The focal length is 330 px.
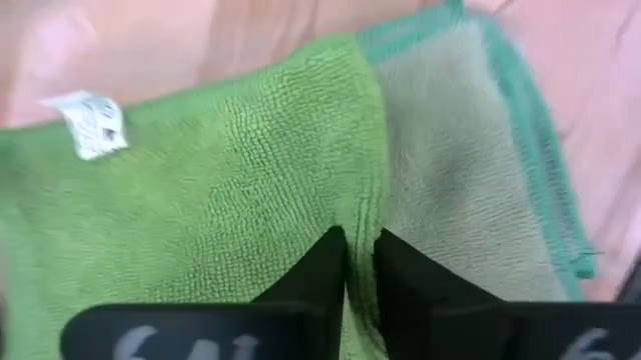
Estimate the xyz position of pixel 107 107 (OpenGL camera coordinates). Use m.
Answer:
(-0.096, 0.034, -0.143)

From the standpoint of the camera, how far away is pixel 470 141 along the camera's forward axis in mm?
128

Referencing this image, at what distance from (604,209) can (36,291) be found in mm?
273

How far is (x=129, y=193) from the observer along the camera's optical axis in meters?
0.14

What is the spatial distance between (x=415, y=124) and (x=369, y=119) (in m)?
0.02

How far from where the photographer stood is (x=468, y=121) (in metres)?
0.13

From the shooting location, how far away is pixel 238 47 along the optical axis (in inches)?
6.02

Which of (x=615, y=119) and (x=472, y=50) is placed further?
(x=615, y=119)

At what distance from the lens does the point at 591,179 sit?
0.494ft

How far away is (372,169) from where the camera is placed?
0.12 metres

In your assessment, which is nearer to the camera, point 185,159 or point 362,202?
point 362,202

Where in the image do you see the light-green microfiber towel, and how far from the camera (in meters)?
(221,190), 0.136 meters

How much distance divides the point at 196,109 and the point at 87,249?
3.25 inches

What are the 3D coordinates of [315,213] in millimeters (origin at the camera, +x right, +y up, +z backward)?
(-3, -12, -126)

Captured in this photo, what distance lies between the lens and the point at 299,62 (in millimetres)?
124

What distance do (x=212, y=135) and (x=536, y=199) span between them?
5.25 inches

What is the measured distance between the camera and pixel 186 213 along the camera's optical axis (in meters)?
0.14
